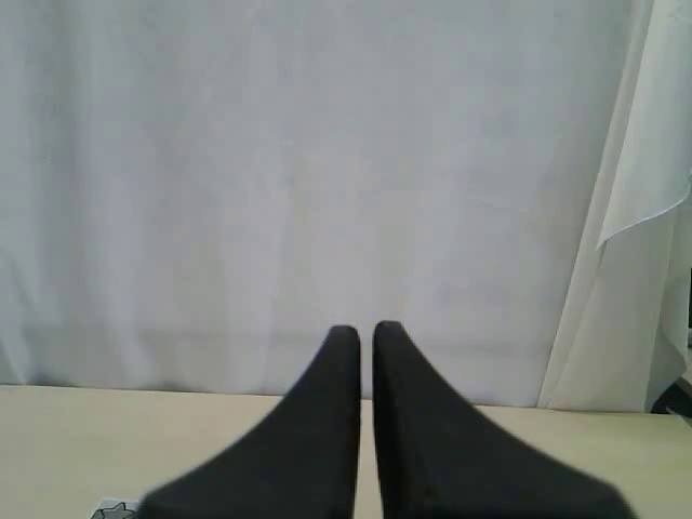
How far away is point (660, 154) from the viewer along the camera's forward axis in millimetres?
734

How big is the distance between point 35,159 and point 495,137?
27.51 inches

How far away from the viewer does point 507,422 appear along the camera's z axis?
0.896m

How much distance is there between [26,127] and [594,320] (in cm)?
94.6

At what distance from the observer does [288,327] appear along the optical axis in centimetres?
90.1

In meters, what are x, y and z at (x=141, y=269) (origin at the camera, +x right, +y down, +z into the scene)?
(-0.333, 0.051, 0.872)

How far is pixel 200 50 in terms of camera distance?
0.768 meters

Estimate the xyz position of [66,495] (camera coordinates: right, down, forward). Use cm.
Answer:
(-35.5, 32.8, 68.4)

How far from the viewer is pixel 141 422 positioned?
841 mm

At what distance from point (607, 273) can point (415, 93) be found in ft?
1.402

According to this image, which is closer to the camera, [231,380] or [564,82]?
[564,82]

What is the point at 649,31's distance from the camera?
28.70 inches

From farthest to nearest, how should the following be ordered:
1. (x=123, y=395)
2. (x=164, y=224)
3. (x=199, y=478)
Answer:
(x=123, y=395), (x=164, y=224), (x=199, y=478)

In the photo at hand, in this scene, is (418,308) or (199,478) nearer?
(199,478)

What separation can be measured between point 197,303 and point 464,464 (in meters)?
0.871

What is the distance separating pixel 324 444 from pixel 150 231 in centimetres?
84.3

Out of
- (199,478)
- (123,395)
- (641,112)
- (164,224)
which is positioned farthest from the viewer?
(123,395)

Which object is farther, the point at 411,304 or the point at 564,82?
the point at 411,304

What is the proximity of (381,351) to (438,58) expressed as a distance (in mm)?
735

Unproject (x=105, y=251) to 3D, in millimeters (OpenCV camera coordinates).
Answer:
(-386, 21, 862)

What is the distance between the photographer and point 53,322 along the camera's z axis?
899mm

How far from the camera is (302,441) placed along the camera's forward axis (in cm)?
7.0

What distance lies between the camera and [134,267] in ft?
2.856
